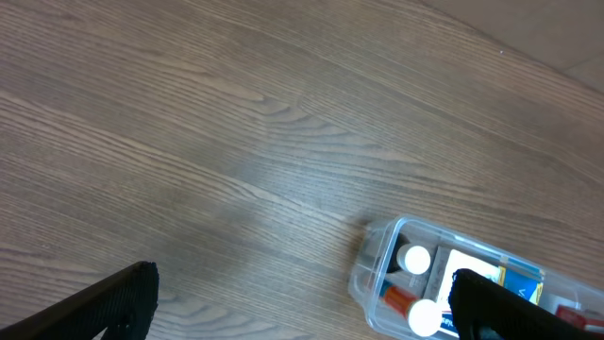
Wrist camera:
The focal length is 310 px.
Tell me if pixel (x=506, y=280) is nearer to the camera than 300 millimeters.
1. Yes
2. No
2
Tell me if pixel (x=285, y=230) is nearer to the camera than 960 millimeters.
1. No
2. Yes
2
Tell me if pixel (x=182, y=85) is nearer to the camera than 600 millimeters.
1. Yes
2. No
1
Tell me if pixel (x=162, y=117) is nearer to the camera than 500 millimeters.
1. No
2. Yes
2
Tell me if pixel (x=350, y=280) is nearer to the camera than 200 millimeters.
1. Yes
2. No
2
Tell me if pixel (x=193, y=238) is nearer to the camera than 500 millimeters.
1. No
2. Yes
2
